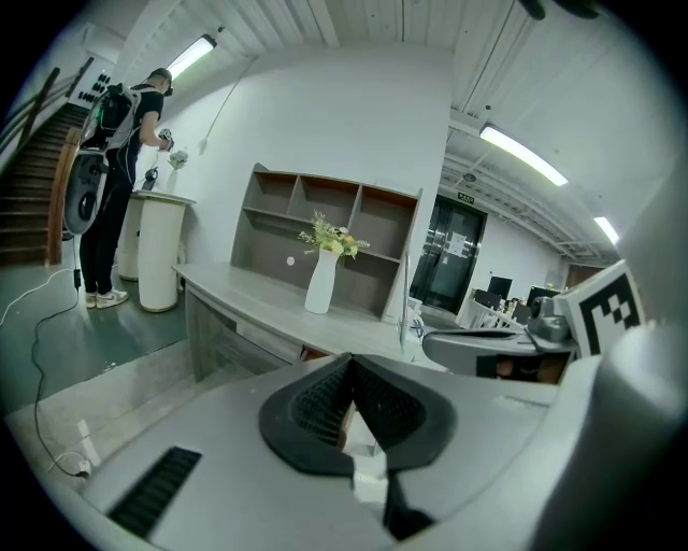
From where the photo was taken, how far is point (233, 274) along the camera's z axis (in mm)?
708

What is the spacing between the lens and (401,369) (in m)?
0.08

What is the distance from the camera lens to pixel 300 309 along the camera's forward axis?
1.905ft

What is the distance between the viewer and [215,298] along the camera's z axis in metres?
0.46

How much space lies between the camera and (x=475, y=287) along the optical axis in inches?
116.00

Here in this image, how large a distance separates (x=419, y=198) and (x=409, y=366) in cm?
68.9

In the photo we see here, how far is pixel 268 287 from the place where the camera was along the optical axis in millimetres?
695

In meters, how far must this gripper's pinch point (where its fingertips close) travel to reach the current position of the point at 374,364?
0.02

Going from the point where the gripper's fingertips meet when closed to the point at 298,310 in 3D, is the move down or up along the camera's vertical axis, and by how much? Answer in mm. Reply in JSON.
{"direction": "down", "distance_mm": 78}

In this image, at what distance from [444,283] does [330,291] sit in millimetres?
3382

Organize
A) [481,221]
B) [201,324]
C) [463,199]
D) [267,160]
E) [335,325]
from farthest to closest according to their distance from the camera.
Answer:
[481,221] > [463,199] > [267,160] > [201,324] > [335,325]

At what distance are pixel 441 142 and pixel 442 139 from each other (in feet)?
0.09

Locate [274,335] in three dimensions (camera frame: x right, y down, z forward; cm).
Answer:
(-21.8, 18.7, 46.0)

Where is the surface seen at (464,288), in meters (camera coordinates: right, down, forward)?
(2.605, 0.314, 3.070)

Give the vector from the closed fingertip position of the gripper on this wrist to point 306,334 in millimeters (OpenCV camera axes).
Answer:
(-117, 115, 326)

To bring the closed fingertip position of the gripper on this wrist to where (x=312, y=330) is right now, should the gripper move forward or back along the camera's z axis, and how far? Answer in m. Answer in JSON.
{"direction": "forward", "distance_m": 0.349}

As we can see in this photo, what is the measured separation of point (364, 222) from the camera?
2.501 feet

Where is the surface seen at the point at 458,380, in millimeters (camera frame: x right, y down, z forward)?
(52, 49, 58)

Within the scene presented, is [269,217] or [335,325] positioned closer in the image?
[335,325]

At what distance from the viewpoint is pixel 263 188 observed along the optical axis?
2.781 ft

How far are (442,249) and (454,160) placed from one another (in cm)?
176.8

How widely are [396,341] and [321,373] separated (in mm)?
523

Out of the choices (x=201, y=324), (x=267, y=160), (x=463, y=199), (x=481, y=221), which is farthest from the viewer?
(x=481, y=221)

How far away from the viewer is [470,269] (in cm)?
303.4

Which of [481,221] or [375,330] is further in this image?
[481,221]

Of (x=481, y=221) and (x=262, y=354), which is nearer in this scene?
(x=262, y=354)

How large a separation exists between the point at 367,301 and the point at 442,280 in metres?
3.09
